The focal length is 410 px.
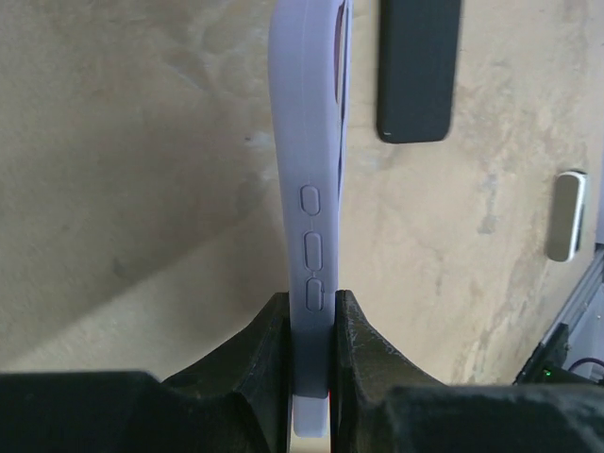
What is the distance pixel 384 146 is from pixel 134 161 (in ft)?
0.460

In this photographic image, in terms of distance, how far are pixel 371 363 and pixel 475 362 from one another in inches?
14.12

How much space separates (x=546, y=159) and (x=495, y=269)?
0.140 metres

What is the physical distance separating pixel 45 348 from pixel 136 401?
0.130 meters

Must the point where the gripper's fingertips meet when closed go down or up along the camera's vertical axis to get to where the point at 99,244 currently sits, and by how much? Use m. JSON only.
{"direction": "up", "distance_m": 0.020}

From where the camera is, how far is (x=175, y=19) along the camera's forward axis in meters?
0.150

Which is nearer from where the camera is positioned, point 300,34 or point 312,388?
point 300,34

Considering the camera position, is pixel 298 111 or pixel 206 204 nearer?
pixel 298 111

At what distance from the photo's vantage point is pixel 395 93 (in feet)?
0.740

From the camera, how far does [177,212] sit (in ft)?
0.538

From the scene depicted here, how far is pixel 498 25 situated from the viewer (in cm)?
29.5

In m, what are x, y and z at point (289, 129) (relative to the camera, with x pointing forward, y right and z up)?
(0.078, -0.002, 0.018)

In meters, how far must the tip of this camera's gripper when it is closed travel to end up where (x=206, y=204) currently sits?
0.061

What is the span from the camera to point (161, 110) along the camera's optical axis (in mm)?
153

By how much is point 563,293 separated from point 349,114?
1.664 ft

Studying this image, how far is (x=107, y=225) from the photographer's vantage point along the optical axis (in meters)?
0.149

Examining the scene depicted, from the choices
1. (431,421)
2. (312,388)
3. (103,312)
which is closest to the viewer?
(431,421)

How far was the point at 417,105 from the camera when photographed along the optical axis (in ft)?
0.784

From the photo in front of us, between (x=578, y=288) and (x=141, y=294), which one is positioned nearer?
(x=141, y=294)

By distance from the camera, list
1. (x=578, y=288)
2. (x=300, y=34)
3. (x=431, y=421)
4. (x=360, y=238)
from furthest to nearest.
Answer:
(x=578, y=288)
(x=360, y=238)
(x=300, y=34)
(x=431, y=421)

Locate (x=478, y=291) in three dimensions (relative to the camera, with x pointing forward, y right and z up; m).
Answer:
(0.358, 0.162, -0.059)

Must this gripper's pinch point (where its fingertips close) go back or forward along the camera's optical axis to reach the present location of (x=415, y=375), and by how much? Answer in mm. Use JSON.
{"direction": "back", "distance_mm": 73}

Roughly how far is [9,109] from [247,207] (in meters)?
0.088

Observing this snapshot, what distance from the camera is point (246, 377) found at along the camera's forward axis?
0.247 feet

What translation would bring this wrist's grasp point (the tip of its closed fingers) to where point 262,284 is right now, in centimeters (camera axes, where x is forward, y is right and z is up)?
(5.0, -2.4, -0.2)

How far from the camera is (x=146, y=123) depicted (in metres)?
0.150

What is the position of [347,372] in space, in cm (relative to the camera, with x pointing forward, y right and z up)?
(7.9, 0.9, -2.9)
